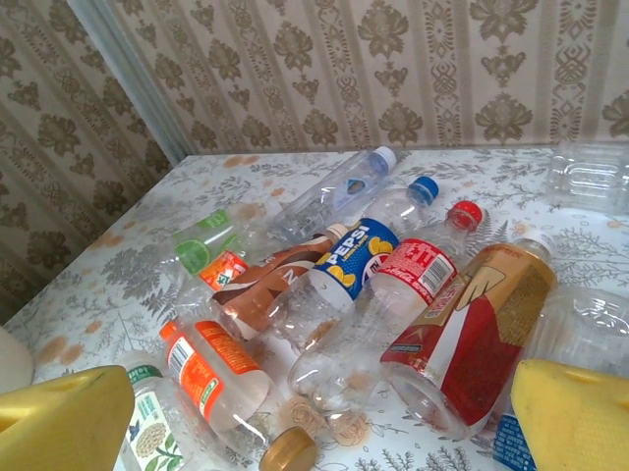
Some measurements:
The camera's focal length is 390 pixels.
### In the camera's view, which way would the Pepsi bottle at x=359, y=257 need to slide to line up with the red-and-gold labelled bottle at x=482, y=324: right or left? Format: JSON
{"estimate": "right"}

### If this photo were cropped to just its left half, would most of the orange-labelled bottle at x=201, y=368 survive the crop? Format: JSON
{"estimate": "yes"}

### To give the red-and-gold labelled bottle at x=482, y=324 more sideways clearance from the Pepsi bottle at x=359, y=257, which way should the red-and-gold labelled bottle at x=482, y=324 be slid in the image, right or left? Format: JSON
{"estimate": "right"}

### Is pulling the orange-labelled bottle at x=201, y=368 to the left in the photo a way to move it away from the red-capped bottle at x=418, y=270? Format: JSON
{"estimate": "yes"}

